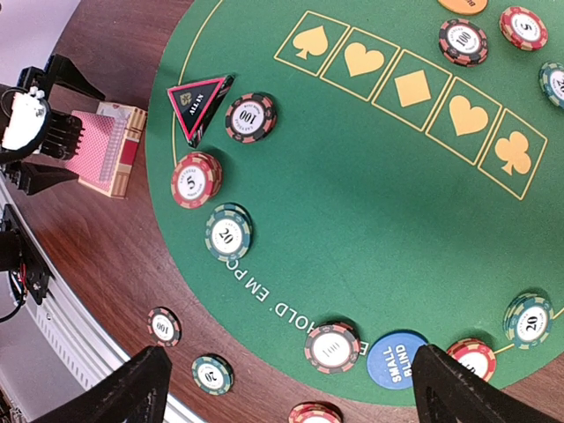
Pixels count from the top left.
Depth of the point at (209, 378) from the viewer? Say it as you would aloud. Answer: two hundred thirty-two millimetres
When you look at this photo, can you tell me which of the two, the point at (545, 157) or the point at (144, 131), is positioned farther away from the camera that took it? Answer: the point at (144, 131)
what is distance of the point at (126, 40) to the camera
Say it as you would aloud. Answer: two hundred ninety millimetres
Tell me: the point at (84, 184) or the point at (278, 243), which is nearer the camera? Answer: the point at (278, 243)
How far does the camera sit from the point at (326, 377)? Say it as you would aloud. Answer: two hundred six millimetres
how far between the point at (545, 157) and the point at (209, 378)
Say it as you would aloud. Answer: three hundred thirty-one millimetres
